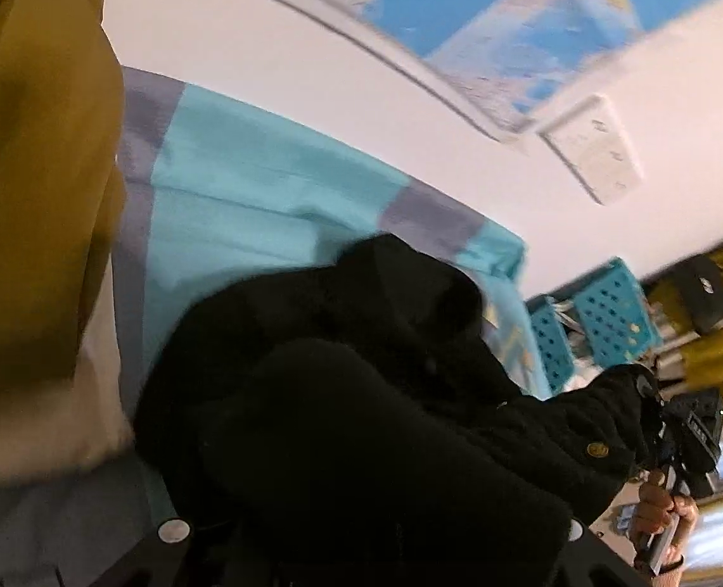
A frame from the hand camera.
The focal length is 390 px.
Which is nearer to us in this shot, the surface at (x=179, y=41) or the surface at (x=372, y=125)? The surface at (x=179, y=41).
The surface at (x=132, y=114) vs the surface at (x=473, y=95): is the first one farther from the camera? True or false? False.
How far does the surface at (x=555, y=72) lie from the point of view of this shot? ~11.4 inches.
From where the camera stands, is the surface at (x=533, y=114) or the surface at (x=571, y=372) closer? The surface at (x=533, y=114).
